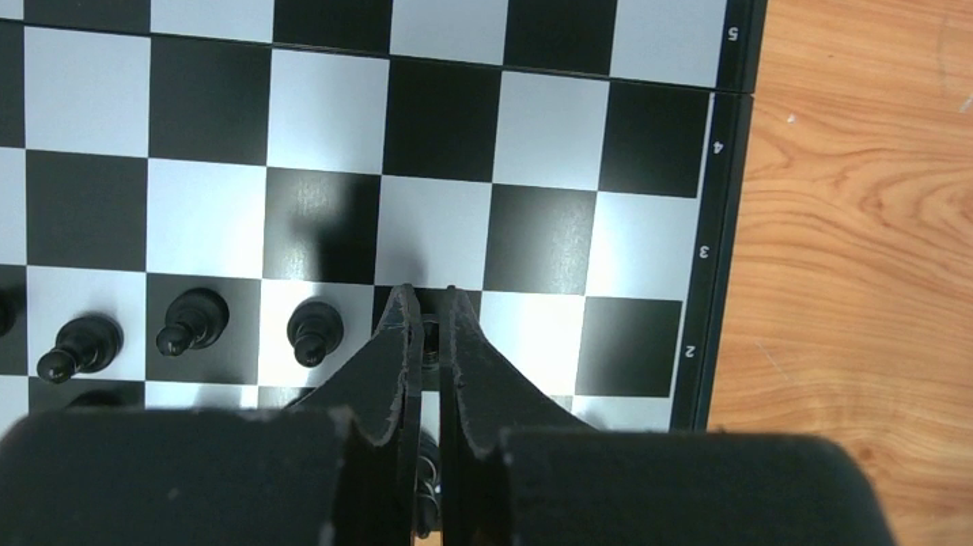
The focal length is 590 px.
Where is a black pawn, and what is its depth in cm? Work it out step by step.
Pixel: (89, 341)
Endpoints: (39, 359), (121, 334)
Size in pixels = sqrt((121 - 39)^2 + (359 - 334)^2) = 86 px
Real size: about 2.2 cm
Distance from the camera = focal length * real size / size in pixels = 590 * 2.2 / 86 = 15.1 cm
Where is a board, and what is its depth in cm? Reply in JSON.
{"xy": [280, 103], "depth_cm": 16.0}
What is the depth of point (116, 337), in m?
0.162
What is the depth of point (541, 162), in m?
0.170
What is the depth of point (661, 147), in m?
0.173
